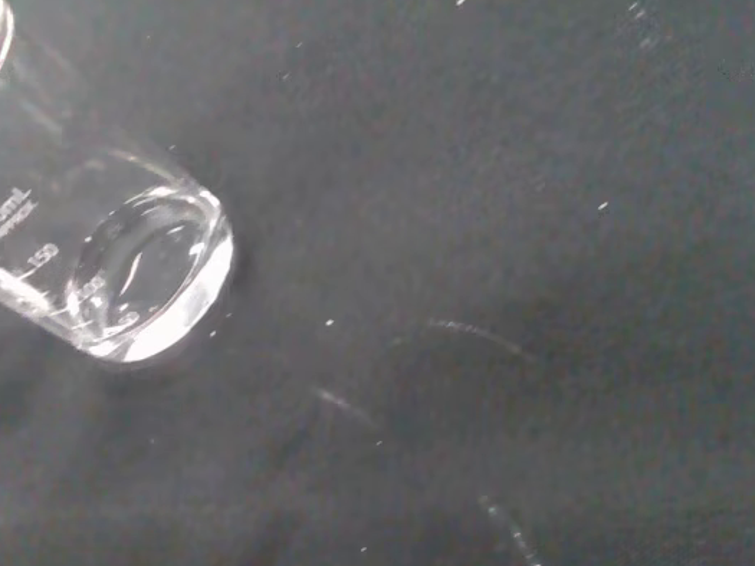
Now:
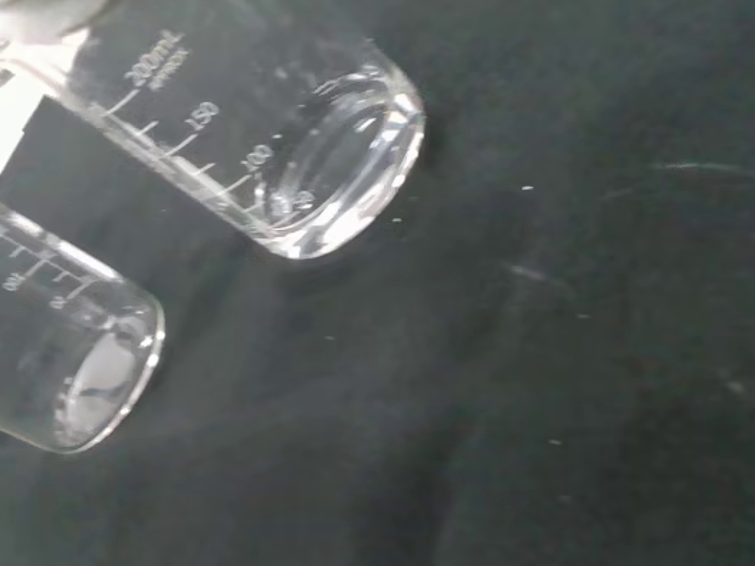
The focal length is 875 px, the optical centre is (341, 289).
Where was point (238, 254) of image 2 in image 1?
[43, 346]
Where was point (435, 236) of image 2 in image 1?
[248, 355]
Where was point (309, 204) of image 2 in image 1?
[131, 318]
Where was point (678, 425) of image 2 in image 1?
[452, 539]
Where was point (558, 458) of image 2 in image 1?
[364, 563]
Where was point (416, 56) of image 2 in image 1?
[218, 175]
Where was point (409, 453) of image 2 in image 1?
[237, 555]
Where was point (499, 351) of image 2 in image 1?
[312, 467]
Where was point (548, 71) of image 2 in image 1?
[340, 218]
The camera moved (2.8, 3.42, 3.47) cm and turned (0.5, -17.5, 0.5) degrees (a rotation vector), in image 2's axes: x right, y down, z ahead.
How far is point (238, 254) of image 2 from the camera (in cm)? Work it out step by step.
Same point in image 1: (43, 346)
Lens distortion: small
Without the rotation = (43, 346) rotated by (-0.5, 17.5, -0.5) degrees = (321, 352)
Shift in y = 352 - 254 = 98 px
Pixels from centre = 352 - 289 = 63 px
Depth = (focal length * move down - pixels from centre * move ahead) / shift = (875 * 3.42 - 63 * 3.47) / 98 = (2992.5 - 218.61) / 98 = 2773.89 / 98 = 28.3 cm
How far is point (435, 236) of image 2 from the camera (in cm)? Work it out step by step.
Same point in image 1: (248, 355)
Lens distortion: small
Without the rotation = (248, 355) rotated by (-0.5, 17.5, -0.5) degrees = (519, 363)
Shift in y = 363 - 236 = 127 px
Pixels from centre = 363 - 289 = 74 px
Depth = (focal length * move down - pixels from centre * move ahead) / shift = (875 * 3.42 - 74 * 3.47) / 127 = (2992.5 - 256.78) / 127 = 2735.72 / 127 = 21.5 cm
